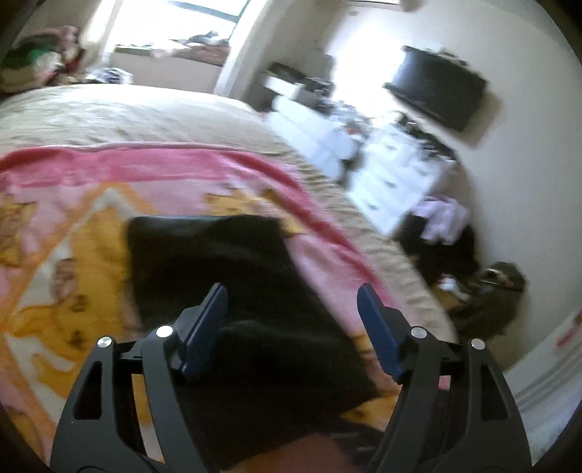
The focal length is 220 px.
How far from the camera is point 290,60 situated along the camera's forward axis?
7.377 ft

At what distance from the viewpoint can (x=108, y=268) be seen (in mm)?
241

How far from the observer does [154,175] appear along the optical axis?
433 mm

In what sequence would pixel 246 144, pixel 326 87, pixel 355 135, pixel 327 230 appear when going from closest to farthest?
pixel 327 230 < pixel 246 144 < pixel 355 135 < pixel 326 87

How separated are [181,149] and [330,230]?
47.1cm

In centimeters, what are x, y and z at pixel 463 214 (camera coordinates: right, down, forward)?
(101.7, -10.7, 103.1)

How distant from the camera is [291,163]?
82.6cm

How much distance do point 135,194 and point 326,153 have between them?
1457 mm

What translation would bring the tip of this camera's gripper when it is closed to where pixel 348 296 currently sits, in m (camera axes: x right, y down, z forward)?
(0.111, 0.088, 0.280)

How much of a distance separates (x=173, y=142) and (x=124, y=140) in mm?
164

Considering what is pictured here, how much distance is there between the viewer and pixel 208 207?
0.435 metres

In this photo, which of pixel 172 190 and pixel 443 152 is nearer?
pixel 172 190

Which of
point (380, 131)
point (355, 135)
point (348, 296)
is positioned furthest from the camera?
point (355, 135)

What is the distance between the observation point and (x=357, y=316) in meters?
0.382

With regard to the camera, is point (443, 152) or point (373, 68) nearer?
point (443, 152)

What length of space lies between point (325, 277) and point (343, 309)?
7.4 centimetres

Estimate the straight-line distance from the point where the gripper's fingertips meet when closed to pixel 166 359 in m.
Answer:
0.085

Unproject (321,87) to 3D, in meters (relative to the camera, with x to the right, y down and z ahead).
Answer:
(0.321, -1.510, 1.986)

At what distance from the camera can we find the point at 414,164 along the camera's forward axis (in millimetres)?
1169

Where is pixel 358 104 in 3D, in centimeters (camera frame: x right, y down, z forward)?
(62.0, -117.7, 175.9)

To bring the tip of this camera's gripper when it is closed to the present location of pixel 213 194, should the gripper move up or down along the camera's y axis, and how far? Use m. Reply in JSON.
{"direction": "up", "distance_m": 0.119}

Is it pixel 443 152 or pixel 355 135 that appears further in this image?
pixel 355 135

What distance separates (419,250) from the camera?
1.079 meters

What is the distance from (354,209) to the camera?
0.751 metres

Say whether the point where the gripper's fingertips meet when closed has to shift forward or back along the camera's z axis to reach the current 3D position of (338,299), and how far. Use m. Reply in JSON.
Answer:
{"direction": "forward", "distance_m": 0.260}

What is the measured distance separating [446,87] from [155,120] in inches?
70.60

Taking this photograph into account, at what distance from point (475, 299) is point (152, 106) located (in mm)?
1943
